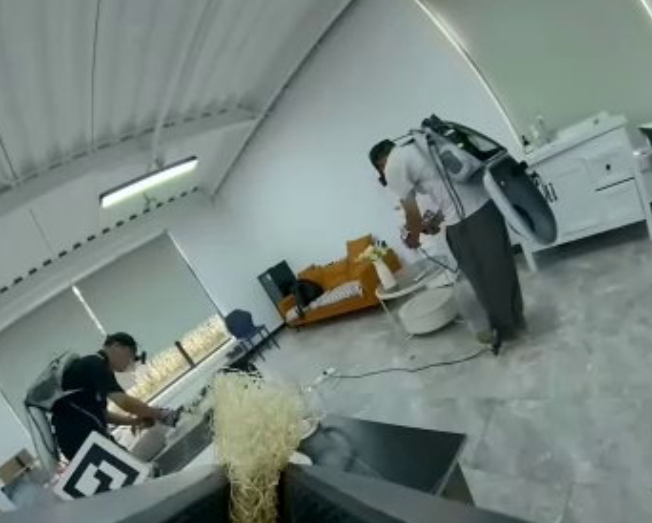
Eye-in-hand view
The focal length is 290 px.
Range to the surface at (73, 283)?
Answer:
3.15 meters.
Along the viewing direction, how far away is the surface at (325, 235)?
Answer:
3.87 meters.
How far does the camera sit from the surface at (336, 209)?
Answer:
3.60 meters.
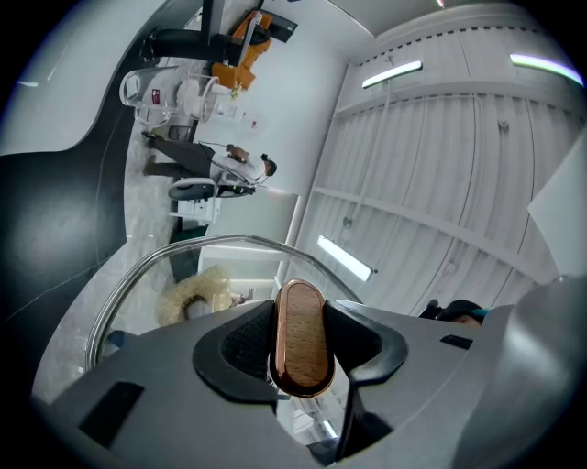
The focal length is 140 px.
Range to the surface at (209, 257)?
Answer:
2.90 meters.
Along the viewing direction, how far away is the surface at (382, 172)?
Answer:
1.84 meters.
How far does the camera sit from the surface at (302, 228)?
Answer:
3.38 meters.
